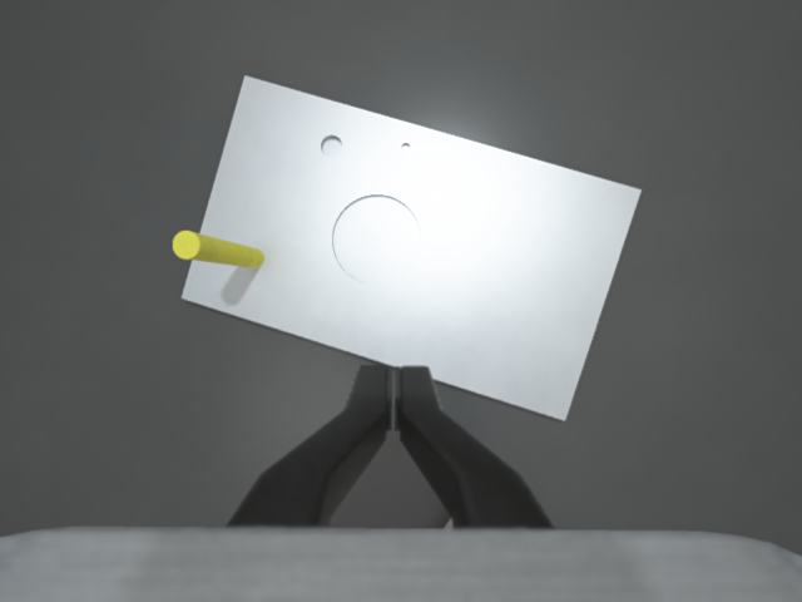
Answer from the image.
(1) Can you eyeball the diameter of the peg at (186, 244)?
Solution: 10 mm
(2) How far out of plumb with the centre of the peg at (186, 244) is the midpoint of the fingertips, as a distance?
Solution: 85 mm
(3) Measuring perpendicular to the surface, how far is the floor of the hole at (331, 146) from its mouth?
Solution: 4 mm
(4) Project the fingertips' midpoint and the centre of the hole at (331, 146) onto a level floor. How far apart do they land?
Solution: 103 mm
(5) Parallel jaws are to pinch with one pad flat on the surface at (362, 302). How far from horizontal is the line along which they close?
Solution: 90°
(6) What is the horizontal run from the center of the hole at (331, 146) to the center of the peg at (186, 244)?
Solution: 66 mm
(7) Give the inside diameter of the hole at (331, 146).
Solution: 11 mm
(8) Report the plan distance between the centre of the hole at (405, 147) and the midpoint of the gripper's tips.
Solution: 95 mm
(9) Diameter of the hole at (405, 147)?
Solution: 4 mm
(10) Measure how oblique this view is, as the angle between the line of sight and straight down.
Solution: 4°
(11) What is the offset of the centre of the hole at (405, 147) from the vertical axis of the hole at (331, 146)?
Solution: 36 mm
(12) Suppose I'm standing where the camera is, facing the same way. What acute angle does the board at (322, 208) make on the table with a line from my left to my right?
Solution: 17°
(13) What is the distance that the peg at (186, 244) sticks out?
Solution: 56 mm
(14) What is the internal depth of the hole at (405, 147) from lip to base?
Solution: 3 mm
